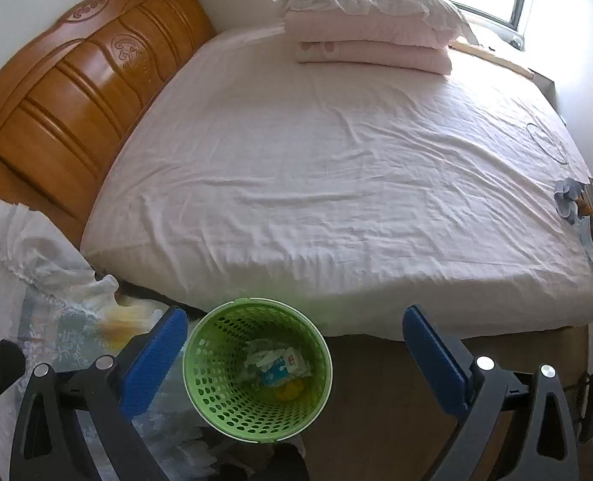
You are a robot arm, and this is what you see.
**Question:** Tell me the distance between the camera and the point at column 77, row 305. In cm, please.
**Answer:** 27.3 cm.

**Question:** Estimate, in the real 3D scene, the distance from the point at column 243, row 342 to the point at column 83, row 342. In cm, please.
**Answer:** 39.6 cm.

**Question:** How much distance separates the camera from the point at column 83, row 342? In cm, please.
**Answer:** 27.4 cm.

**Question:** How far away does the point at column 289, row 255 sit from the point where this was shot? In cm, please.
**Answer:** 50.2 cm.

